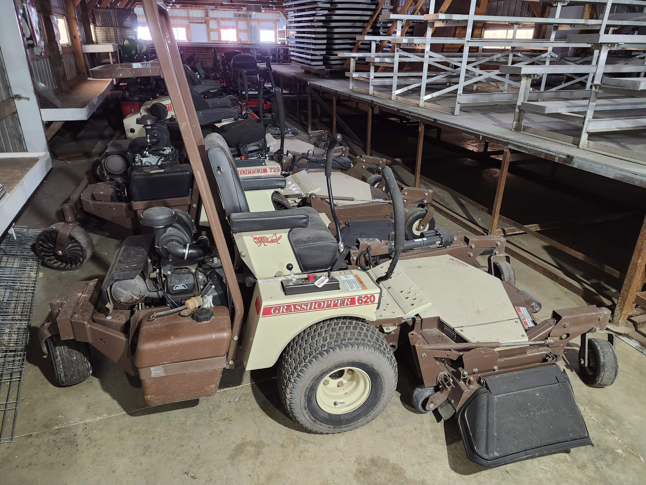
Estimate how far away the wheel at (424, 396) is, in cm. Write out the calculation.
Opposite edges: (423, 383), (416, 410)
Real size ≈ 12.6 cm
Size in pixels = sqrt((423 - 416)^2 + (410 - 383)^2) = 28 px
Focal length ≈ 430 px
Distance = focal length * real size / size in pixels = 430 * 12.6 / 28 = 193.5 cm
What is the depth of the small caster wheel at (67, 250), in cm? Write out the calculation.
Opposite edges: (35, 246), (93, 246)
Real size ≈ 43.5 cm
Size in pixels = 93 - 35 = 58 px
Distance = focal length * real size / size in pixels = 430 * 43.5 / 58 = 322.5 cm
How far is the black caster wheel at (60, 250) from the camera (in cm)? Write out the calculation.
Opposite edges: (35, 245), (93, 245)
Real size ≈ 43.8 cm
Size in pixels = 93 - 35 = 58 px
Distance = focal length * real size / size in pixels = 430 * 43.8 / 58 = 324.7 cm
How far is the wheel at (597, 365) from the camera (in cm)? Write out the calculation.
Opposite edges: (598, 338), (598, 387)
Real size ≈ 24.1 cm
Size in pixels = 387 - 338 = 49 px
Distance = focal length * real size / size in pixels = 430 * 24.1 / 49 = 211.5 cm
